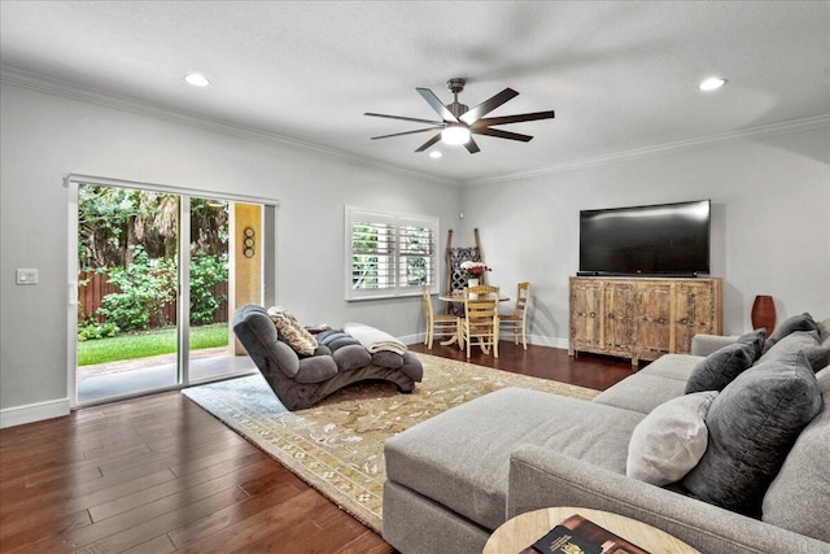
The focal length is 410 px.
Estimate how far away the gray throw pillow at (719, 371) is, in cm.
178.0
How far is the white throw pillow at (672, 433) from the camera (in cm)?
122.6
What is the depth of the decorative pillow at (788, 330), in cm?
239.6
